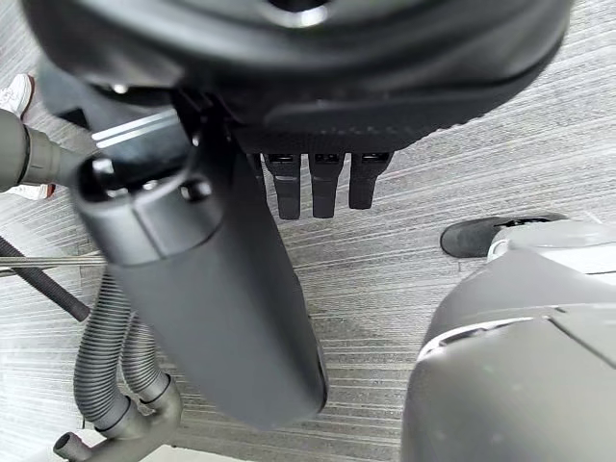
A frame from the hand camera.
**Guess how far the floor @ (539, 145) is from the lens. Give it in m. Answer in JSON.**
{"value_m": 0.498}

**What's the depth to point (493, 228)? Give it in m. Answer in JSON.**
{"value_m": 0.517}

**Which has more distance from the camera: point (262, 197) or point (56, 389)? Answer in JSON.**
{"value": "point (56, 389)"}

**I want to know how far point (41, 407) is from the camera. Give it in m. Answer in JSON.**
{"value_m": 1.036}

